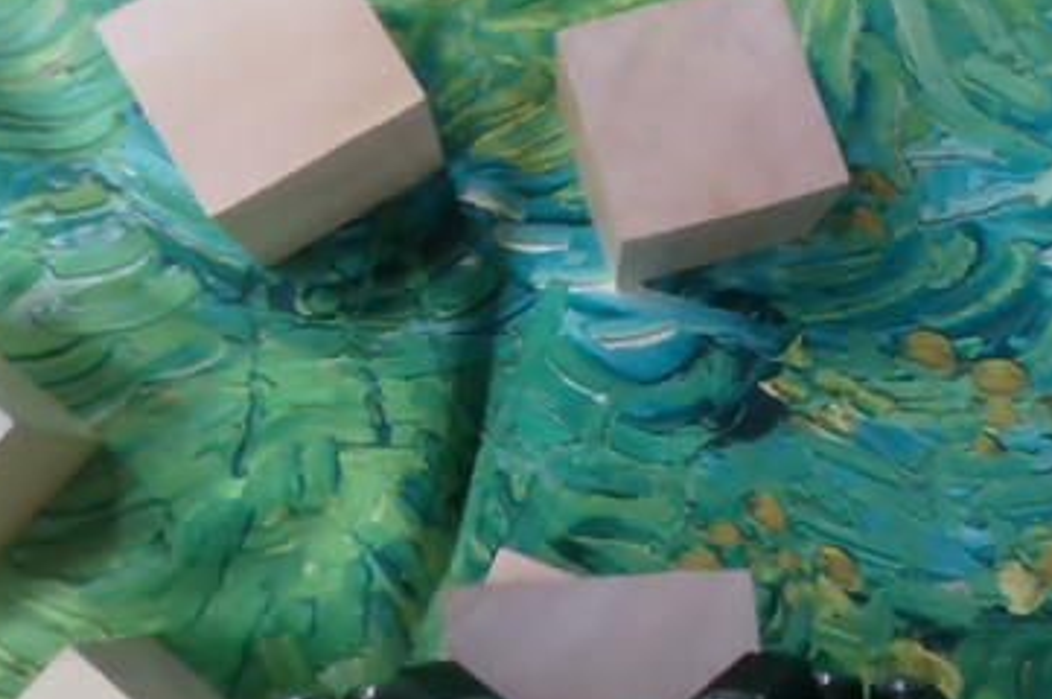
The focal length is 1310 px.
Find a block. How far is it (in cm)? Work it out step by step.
Location: (260, 65)
Endpoints: (170, 152), (382, 29)
Apparent size = √((382 − 170)² + (152 − 29)²) = 245 px
True size ≈ 5.9 cm
Depth = focal length × true size ÷ apparent size = 1310 × 5.9 ÷ 245 = 31.5 cm
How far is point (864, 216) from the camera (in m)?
0.384
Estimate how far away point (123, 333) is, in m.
0.366
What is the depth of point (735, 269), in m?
0.379
